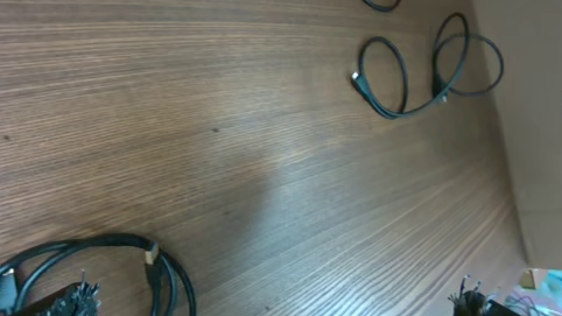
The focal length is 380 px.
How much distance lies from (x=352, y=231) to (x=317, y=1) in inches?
11.17

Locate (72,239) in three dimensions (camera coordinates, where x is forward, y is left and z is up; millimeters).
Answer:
(259, 145, -57)

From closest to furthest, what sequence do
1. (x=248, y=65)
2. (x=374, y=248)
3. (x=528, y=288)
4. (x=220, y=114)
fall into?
(x=220, y=114)
(x=248, y=65)
(x=374, y=248)
(x=528, y=288)

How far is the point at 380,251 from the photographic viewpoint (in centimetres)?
48.7

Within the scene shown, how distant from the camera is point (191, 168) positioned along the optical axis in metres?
0.327

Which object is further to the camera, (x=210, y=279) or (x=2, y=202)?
(x=210, y=279)

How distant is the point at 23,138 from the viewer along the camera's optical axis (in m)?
0.249

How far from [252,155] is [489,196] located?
576 mm

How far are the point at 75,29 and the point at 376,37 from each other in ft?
1.300

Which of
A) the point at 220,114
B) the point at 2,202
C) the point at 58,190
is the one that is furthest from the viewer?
the point at 220,114

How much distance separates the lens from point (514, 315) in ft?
0.249

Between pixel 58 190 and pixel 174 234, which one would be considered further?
pixel 174 234

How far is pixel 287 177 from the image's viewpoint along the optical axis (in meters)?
0.397

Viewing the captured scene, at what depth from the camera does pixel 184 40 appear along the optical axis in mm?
340

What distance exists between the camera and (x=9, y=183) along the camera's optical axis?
0.240 meters

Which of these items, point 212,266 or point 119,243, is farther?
point 212,266

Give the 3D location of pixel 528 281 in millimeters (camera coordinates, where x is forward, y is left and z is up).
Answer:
(847, -567, -283)

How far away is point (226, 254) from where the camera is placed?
338 mm

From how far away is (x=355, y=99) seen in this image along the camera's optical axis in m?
0.492

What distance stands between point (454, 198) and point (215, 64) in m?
0.479

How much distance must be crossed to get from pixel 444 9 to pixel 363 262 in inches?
20.32

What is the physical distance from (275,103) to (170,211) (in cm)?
16.2

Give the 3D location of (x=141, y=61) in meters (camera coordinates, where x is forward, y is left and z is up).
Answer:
(0.310, 0.114, 0.079)
